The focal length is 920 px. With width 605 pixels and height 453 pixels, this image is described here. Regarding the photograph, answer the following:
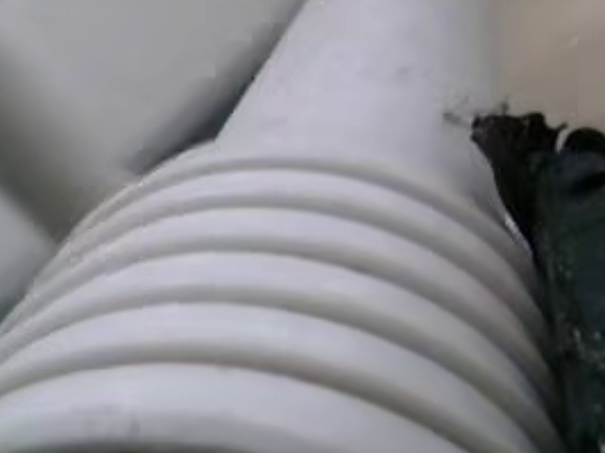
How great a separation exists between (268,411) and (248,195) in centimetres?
2.0

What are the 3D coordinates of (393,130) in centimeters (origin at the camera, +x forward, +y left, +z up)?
(8.8, -0.9, 0.9)

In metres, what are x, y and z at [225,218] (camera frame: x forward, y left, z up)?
(0.066, 0.005, 0.001)

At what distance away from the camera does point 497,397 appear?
0.061m

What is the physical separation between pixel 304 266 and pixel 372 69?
0.140ft

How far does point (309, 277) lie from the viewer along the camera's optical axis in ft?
0.200

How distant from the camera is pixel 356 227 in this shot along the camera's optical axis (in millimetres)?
66

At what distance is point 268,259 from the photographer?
6.3 cm

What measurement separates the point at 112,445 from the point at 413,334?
0.75 inches

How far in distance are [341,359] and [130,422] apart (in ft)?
0.041

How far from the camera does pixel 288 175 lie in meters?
0.070

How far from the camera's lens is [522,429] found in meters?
0.061

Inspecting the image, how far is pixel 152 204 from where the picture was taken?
73 millimetres

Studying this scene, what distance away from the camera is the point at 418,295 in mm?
64

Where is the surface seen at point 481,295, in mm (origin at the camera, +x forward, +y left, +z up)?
(65, -13, -5)

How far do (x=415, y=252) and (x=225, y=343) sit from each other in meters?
0.016

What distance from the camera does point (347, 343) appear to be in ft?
0.190
